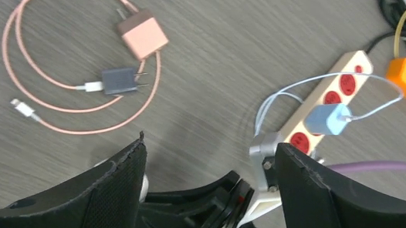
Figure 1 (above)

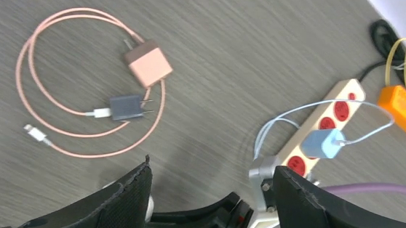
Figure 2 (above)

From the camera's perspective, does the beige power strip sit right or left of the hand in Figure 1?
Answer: right
